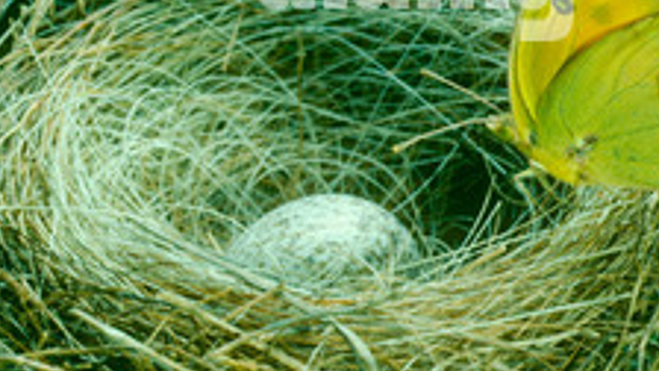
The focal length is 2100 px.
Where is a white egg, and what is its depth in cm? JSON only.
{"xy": [325, 242], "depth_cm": 19.7}
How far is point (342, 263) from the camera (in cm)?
19.7
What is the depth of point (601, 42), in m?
0.188
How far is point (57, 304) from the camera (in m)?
0.181
